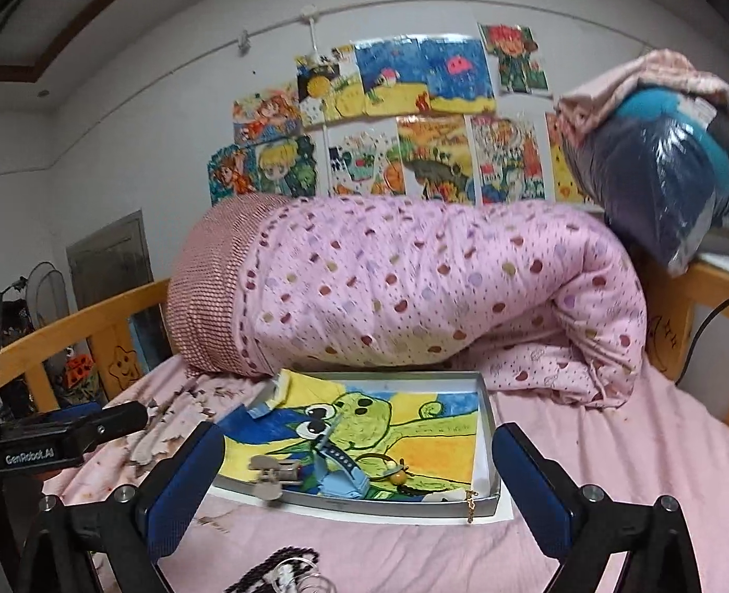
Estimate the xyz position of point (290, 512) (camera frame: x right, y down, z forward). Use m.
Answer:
(-0.082, 0.236, 0.289)

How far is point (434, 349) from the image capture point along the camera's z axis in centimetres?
46.2

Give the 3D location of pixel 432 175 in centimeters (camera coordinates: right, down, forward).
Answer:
(25.1, -45.1, 111.0)

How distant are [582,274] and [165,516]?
1.598ft

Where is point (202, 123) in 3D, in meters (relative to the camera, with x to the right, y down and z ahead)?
(-0.722, -0.816, 1.178)

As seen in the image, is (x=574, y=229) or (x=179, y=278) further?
(x=179, y=278)

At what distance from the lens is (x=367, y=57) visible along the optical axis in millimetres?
1017

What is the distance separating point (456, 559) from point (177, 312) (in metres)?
0.661

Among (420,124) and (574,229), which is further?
(420,124)

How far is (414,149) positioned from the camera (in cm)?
109.5

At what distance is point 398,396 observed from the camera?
0.483 metres

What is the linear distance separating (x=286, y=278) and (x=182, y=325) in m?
0.260

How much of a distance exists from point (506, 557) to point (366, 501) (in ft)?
0.488

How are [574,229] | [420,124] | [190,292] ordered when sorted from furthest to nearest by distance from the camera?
[420,124]
[190,292]
[574,229]

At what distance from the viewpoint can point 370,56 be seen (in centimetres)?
101.4

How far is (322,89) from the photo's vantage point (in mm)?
1073

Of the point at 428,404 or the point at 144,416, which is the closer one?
the point at 144,416

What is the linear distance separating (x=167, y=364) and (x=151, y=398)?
0.113 metres

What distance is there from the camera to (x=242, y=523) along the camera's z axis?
26.8 cm

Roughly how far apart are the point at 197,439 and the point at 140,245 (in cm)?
173.1

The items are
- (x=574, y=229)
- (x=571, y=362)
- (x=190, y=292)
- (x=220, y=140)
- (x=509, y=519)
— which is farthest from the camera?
(x=220, y=140)

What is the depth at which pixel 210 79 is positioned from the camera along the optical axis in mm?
1121

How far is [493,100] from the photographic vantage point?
3.255 ft
